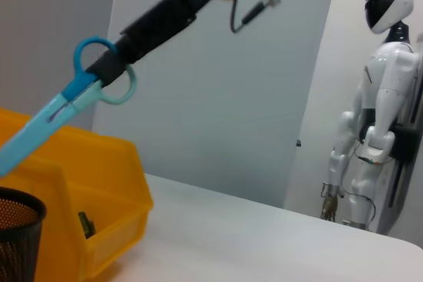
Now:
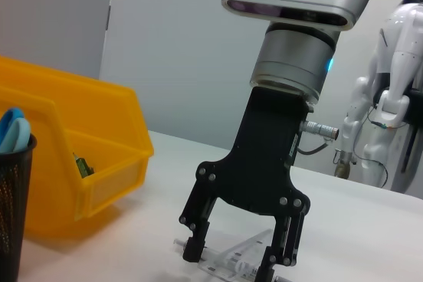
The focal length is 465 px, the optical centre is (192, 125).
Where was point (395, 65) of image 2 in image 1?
[380, 102]
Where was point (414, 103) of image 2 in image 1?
[399, 139]
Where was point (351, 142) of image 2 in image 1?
[338, 175]
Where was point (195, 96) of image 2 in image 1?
[188, 138]
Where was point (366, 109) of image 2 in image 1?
[353, 143]
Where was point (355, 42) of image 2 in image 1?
[340, 77]
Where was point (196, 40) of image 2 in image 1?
[190, 84]
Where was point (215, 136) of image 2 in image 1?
[208, 178]
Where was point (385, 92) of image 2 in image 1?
[370, 128]
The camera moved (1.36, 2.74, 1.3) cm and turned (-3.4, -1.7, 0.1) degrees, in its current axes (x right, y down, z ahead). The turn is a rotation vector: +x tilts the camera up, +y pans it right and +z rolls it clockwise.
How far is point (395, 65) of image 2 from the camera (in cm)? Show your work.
In image 1: (380, 102)
Lens distortion: small
Without the rotation = (380, 102) rotated by (3.4, 1.7, -0.1) degrees = (397, 73)
Disparity in y = 73 - 65 = 8 px, too small to triangulate
Depth by eye ~ 177.5 cm
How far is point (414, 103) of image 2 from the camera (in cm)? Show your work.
In image 1: (399, 139)
Lens distortion: small
Without the rotation = (399, 139) rotated by (3.4, 1.7, -0.1) degrees = (416, 111)
Disparity in y = 111 - 103 = 8 px, too small to triangulate
Depth by eye ~ 188.3 cm
